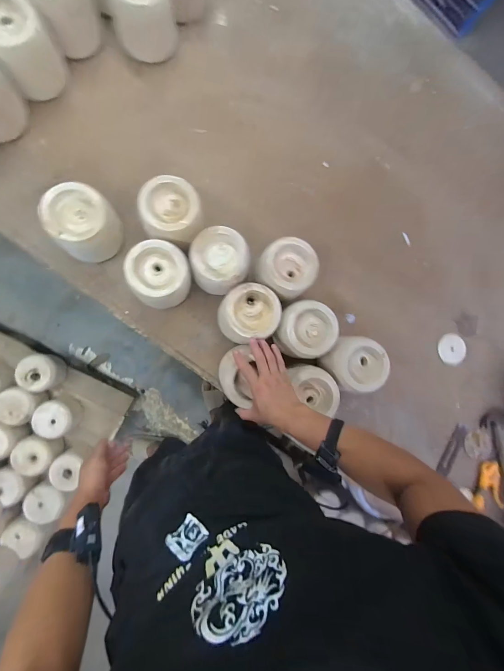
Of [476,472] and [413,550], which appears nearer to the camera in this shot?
[413,550]

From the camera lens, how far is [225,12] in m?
0.713

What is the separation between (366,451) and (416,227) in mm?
600

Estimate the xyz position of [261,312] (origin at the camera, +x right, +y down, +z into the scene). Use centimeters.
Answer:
(2.0, -5.1, 65.7)

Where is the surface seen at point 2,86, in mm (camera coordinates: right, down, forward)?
(-505, -504, 575)

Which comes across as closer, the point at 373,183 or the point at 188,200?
the point at 188,200

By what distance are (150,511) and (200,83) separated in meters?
0.963

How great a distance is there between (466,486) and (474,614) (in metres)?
0.728

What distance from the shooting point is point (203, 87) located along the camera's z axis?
758 millimetres

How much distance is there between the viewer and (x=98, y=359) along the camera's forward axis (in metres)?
1.243

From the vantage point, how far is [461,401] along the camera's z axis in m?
0.782

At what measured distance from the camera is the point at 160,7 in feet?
2.011

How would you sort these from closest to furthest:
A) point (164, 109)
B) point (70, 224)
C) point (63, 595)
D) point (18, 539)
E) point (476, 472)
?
point (63, 595) < point (70, 224) < point (164, 109) < point (476, 472) < point (18, 539)

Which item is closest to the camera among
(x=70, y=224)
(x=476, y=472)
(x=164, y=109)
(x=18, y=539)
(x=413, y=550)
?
(x=413, y=550)

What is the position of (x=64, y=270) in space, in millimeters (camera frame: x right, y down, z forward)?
(-447, -156, 684)

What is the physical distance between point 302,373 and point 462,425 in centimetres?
47.9

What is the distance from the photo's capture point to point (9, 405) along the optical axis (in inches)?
38.45

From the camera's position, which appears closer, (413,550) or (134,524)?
(413,550)

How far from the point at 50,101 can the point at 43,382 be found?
832mm

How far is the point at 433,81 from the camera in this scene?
71.0cm

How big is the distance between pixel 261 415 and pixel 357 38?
37.93 inches

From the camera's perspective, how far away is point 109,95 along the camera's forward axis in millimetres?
669

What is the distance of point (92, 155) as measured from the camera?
687 mm
